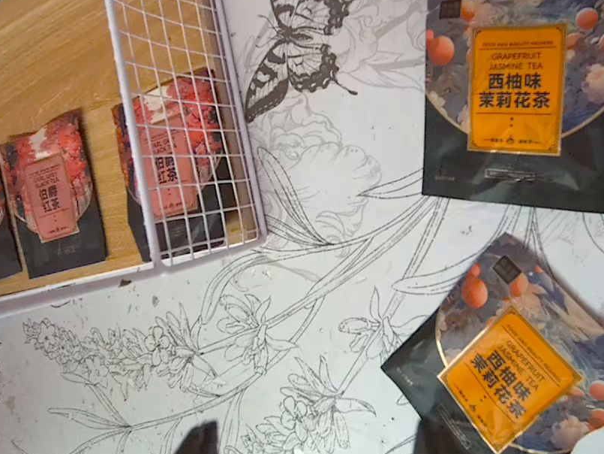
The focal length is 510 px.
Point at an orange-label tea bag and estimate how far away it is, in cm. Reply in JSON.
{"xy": [510, 372], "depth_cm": 21.8}
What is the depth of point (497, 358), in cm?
22.2
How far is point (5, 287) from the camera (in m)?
0.368
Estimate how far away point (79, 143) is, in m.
0.322
